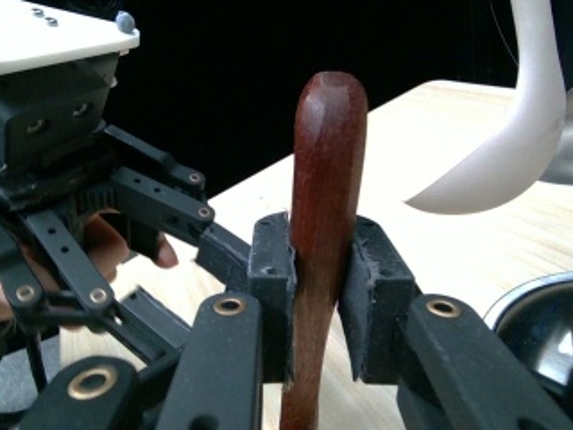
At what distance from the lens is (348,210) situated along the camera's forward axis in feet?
0.26

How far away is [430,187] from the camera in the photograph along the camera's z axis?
0.544 feet

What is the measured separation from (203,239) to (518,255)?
0.24m

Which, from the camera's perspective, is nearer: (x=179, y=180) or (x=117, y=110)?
(x=179, y=180)

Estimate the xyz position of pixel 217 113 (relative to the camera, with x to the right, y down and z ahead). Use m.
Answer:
(-0.201, -0.293, 1.123)

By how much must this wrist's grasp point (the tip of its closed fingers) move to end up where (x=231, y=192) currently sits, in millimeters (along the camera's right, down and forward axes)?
(-76, -35, 384)

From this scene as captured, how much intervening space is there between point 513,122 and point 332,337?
182mm

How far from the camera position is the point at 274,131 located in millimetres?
1231

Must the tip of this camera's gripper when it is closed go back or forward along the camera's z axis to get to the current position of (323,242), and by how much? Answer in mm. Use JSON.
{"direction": "back", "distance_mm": 31}

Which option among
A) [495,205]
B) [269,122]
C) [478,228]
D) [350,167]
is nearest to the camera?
[350,167]

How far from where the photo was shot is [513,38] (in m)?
1.25

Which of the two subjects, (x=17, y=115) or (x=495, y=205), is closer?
(x=17, y=115)

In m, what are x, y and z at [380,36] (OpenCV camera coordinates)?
(0.306, -0.583, 1.278)

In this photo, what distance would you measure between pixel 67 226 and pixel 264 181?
341 millimetres

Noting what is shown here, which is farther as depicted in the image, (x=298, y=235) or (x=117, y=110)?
(x=117, y=110)

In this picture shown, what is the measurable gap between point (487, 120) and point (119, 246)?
42.9cm

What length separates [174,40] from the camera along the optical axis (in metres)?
0.99

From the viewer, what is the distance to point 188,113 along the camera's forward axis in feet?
3.56

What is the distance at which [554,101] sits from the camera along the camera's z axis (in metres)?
0.15

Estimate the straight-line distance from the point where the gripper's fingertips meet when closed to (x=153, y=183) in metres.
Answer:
0.10

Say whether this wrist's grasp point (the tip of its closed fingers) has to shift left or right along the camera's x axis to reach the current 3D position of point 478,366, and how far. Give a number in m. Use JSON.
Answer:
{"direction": "right", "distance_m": 0.021}

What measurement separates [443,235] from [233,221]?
8.75 inches

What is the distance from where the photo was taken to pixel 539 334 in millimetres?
230

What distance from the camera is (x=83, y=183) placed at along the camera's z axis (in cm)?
17.0

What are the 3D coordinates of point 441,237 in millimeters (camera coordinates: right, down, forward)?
(128, 19, 325)

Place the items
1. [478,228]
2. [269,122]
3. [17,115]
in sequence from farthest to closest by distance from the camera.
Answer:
1. [269,122]
2. [478,228]
3. [17,115]

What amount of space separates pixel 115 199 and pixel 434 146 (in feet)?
1.21
